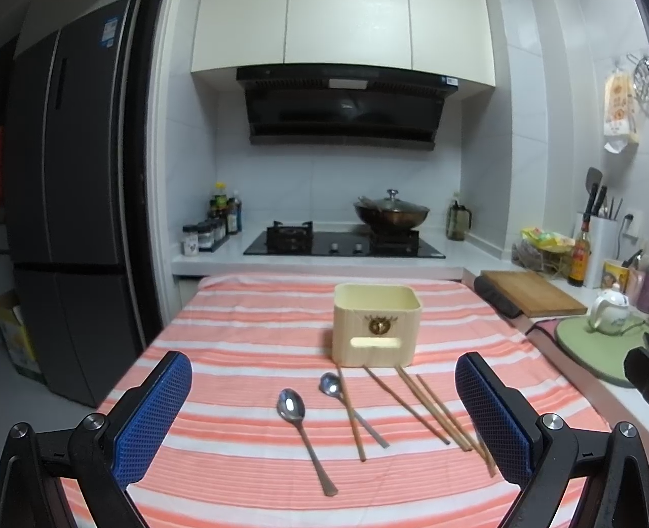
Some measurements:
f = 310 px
How much further from the lens than the point at (x=160, y=131) is the point at (x=170, y=206) in millimeters? No need to be exact.
142mm

What's the distance from my viewpoint to the point at (x=518, y=354) in millimeters? No need to be exact.
564mm

i need the depth for the point at (x=588, y=311)
Report lengths in millimeters. No need to be exact.
646mm

How far away does the point at (x=277, y=469) sit from the point where this was shot in millimeters? No need to be exact.
334mm

Relative to the point at (x=274, y=303), how far back does the point at (x=252, y=51) sit in millimeters? No need to be exact.
148mm

How far would I have to move to get from the point at (x=160, y=131) to the point at (x=170, y=206) in a straight line in millimeters? No need to be exact.
268mm

Could you work out the distance between the point at (x=274, y=303) and the point at (x=518, y=354) in millimeters? No need to be exact.
624mm

